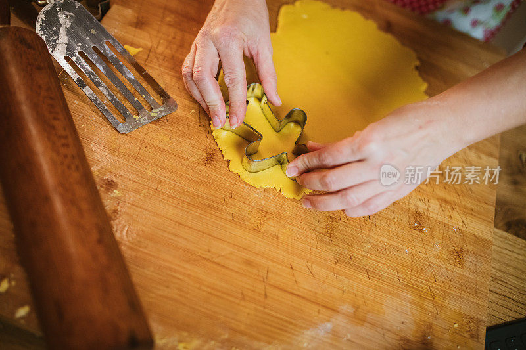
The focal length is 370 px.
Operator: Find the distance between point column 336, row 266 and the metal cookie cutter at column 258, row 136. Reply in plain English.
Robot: Estimated: 12.8 centimetres.
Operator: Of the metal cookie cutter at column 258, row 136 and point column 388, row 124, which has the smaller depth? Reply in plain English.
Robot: It looks like point column 388, row 124 is nearer.
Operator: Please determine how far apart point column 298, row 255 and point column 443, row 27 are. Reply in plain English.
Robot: My estimate is 34.0 centimetres.
